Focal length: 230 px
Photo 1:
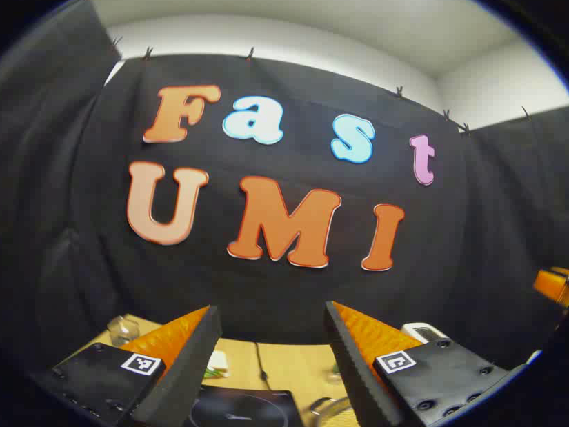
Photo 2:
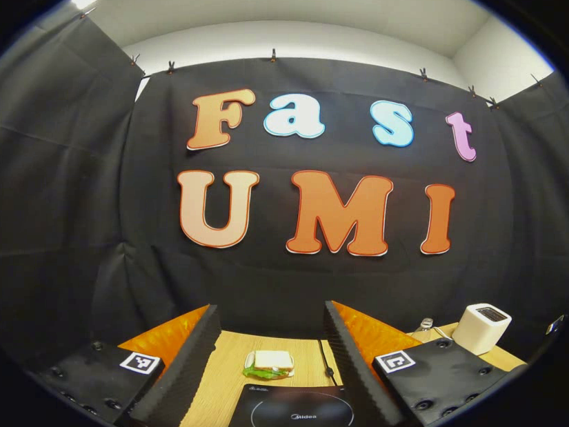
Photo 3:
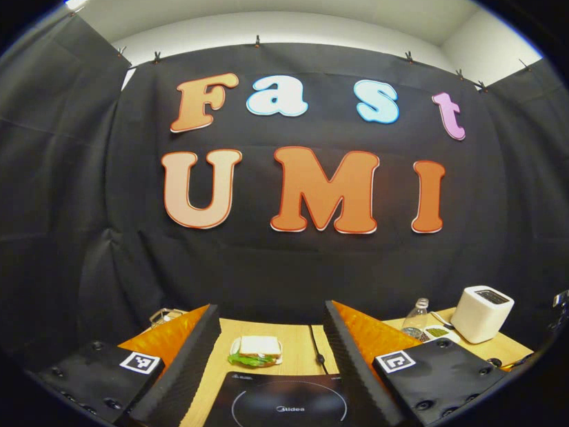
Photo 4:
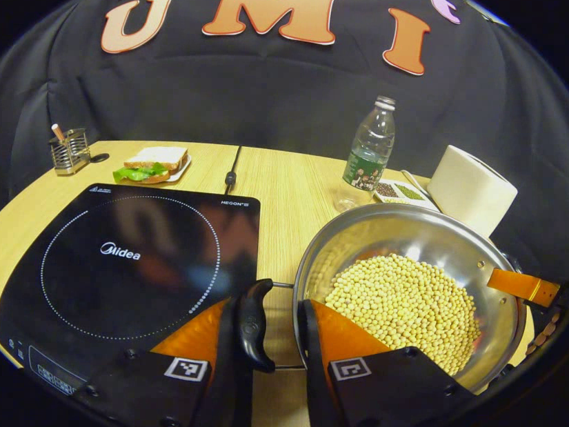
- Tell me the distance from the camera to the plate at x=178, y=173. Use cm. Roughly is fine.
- About 39 cm.
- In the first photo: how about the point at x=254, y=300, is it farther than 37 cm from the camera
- Yes.
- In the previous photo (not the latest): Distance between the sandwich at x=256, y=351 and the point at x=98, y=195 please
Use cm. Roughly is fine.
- About 84 cm.
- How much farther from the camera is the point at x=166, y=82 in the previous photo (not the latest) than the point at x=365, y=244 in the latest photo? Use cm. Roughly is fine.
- 55 cm.
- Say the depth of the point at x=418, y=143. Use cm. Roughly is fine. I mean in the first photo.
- About 77 cm.
